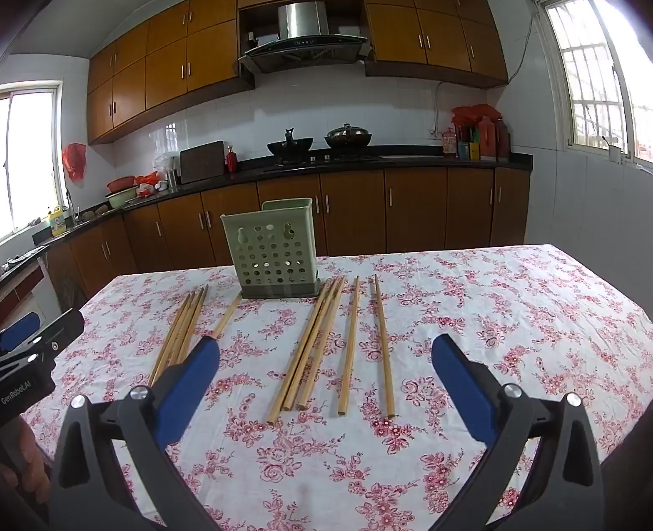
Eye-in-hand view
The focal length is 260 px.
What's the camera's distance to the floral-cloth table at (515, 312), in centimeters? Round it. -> From the lens, the floral-cloth table at (515, 312) is about 29 centimeters away.
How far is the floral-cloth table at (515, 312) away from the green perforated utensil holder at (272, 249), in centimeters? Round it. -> The vector from the floral-cloth table at (515, 312) to the green perforated utensil holder at (272, 249) has a length of 37 centimeters.
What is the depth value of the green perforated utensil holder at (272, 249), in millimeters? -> The green perforated utensil holder at (272, 249) sits 363 millimeters from the camera.
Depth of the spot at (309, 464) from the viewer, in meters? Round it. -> In camera coordinates, the spot at (309, 464) has a depth of 0.16 meters.
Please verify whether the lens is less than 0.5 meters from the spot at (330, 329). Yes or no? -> yes
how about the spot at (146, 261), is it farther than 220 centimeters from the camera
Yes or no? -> no
